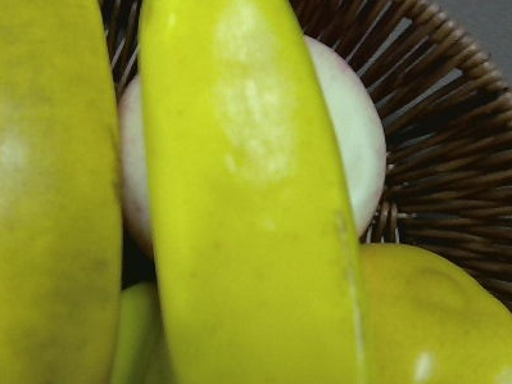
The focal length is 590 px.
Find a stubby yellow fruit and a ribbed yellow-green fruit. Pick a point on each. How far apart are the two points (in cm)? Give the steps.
Stubby yellow fruit: pixel (256, 235), depth ≈ 10.9 cm
Ribbed yellow-green fruit: pixel (39, 176), depth ≈ 14.1 cm
Offset across the image ≈ 5.3 cm
Depth offset = 14.1 - 10.9 = 3.2 cm
Total distance = √(offset across the image² + depth offset²) = √(5.3² + 3.2²) = 6.2 cm
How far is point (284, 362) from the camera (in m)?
0.109
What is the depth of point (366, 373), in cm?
11.1
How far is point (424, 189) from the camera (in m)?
0.209
